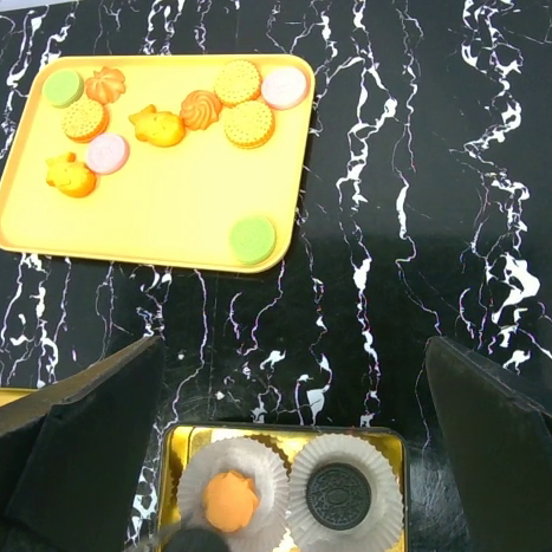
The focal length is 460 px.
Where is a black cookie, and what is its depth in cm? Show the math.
Position in the image: (332, 498)
Edge pixels: (338, 462), (338, 530)
Apparent size = 530 - 462 = 68 px
Real size ≈ 4.6 cm
Depth = focal length × real size / apparent size = 460 × 4.6 / 68 = 31.1 cm
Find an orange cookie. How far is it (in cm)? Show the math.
Position in the image: (226, 500)
Edge pixels: (216, 527), (243, 474)
Apparent size = √((243 - 216)² + (527 - 474)²) = 59 px
Real size ≈ 4.2 cm
Depth = focal length × real size / apparent size = 460 × 4.2 / 59 = 32.7 cm
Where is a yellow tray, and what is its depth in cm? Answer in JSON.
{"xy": [177, 218], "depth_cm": 43.1}
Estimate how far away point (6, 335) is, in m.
0.432
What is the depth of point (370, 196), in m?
0.407
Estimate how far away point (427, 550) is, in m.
0.329
